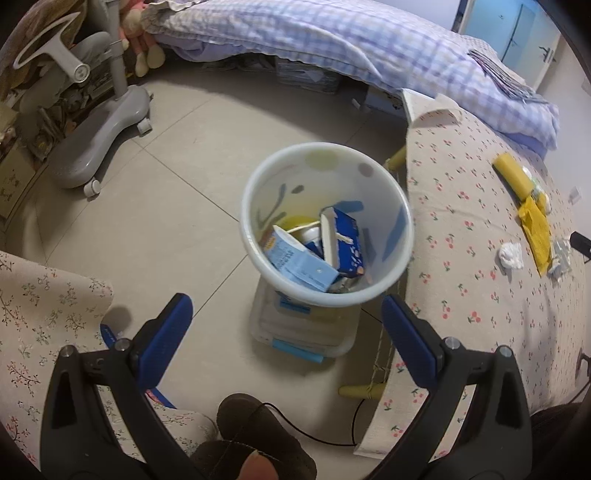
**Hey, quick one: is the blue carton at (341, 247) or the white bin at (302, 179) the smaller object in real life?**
the blue carton

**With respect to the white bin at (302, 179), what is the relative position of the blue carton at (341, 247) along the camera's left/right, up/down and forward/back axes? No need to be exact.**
5 centimetres right / 9 centimetres down / 2 centimetres back

